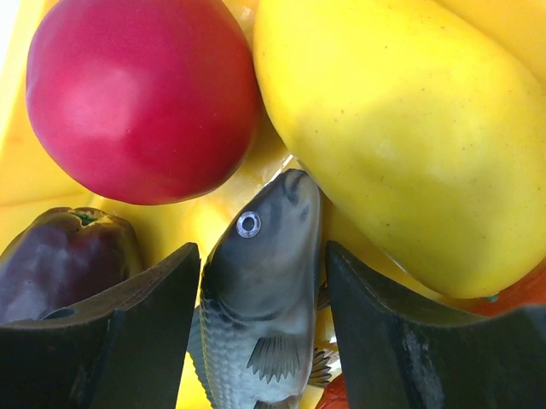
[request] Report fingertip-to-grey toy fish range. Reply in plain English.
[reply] Measured from the fingertips, the grey toy fish is 4.3 centimetres away.
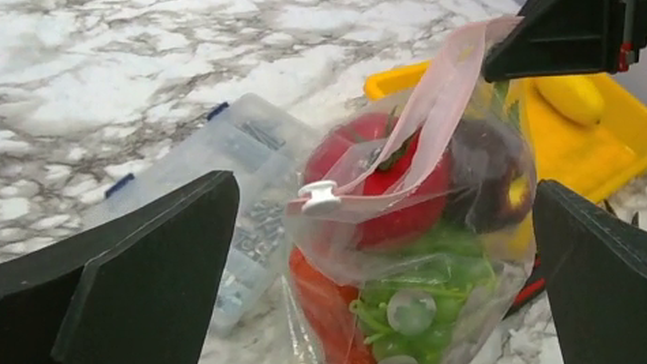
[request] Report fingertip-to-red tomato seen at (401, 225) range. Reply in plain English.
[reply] Measured from the fingertips, the red tomato seen at (401, 225) is 11.8 centimetres away.
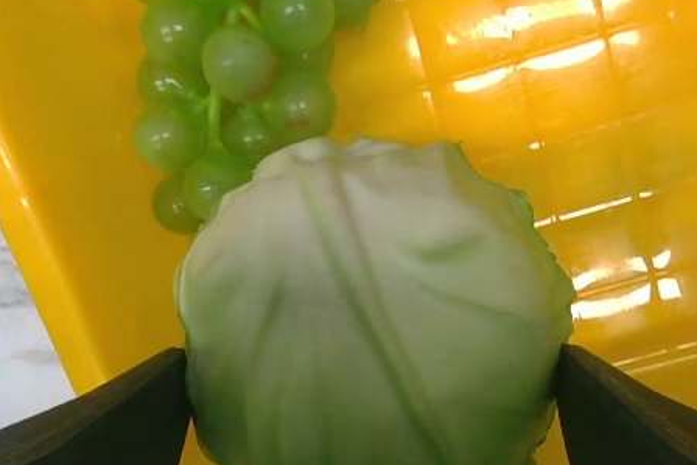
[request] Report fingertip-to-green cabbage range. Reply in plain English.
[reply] Measured from the fingertips, the green cabbage is 3.8 centimetres away.
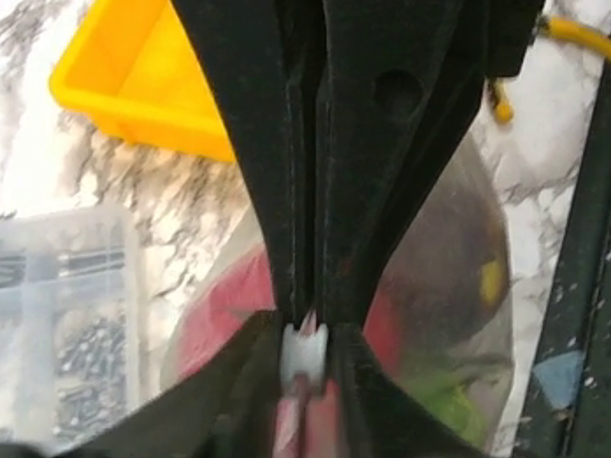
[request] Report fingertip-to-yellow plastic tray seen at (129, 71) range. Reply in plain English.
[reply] Measured from the fingertips, the yellow plastic tray is 44.8 centimetres away.
